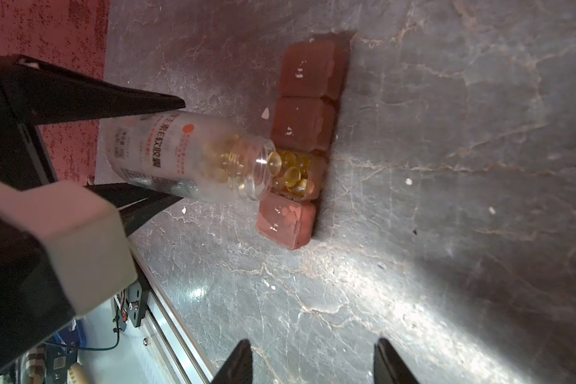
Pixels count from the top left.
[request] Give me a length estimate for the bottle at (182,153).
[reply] About 0.100 m.
